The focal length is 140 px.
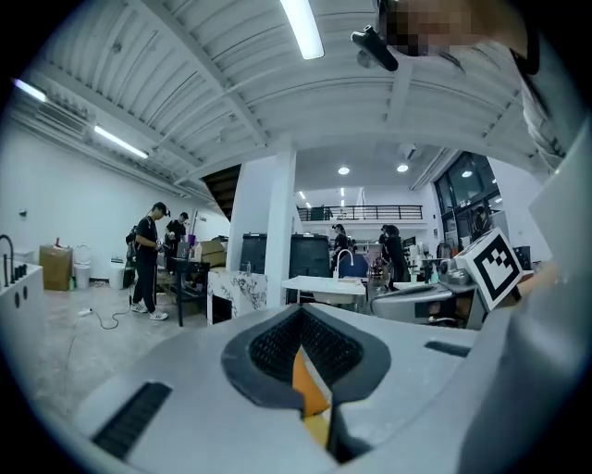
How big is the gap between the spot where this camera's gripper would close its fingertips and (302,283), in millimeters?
1147

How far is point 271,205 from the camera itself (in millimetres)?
1679

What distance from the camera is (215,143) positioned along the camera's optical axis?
2065mm

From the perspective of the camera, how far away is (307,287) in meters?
1.12

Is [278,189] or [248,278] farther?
[278,189]

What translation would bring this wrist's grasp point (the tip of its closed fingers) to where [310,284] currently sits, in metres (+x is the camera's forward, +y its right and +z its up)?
(1.053, 0.100, -0.373)

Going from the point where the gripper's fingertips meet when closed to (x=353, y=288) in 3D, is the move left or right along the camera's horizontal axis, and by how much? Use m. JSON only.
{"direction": "right", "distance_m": 0.443}

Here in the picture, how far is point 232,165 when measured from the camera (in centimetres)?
236.7

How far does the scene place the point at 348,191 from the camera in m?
7.58

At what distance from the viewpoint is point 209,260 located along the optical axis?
201.1cm

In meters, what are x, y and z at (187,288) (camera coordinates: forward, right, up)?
(1.843, -1.793, -0.865)

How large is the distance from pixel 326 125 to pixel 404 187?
7569 mm

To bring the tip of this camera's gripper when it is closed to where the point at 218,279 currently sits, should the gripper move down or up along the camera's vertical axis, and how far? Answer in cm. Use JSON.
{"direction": "down", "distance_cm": 36.5}

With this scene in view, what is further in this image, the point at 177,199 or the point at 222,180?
the point at 177,199

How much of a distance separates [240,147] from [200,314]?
111.83 inches

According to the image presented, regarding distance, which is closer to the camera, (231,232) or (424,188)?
(231,232)

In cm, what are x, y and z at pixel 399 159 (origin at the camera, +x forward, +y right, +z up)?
(498.4, 451.3, 337.3)

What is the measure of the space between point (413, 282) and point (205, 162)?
384.6 cm

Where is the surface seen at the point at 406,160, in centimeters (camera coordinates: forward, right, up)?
(489.9, 487.6, 335.4)

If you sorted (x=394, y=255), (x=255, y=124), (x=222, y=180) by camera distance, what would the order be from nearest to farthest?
1. (x=394, y=255)
2. (x=255, y=124)
3. (x=222, y=180)

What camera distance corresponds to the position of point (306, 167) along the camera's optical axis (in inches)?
251.55

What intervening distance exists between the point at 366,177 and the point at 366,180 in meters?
0.32

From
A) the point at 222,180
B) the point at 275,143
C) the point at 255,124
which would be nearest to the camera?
the point at 255,124

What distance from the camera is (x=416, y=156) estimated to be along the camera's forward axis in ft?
14.78

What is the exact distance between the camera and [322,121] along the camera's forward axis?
5.508 ft

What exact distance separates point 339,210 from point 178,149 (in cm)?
737.8

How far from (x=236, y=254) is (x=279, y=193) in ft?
3.81
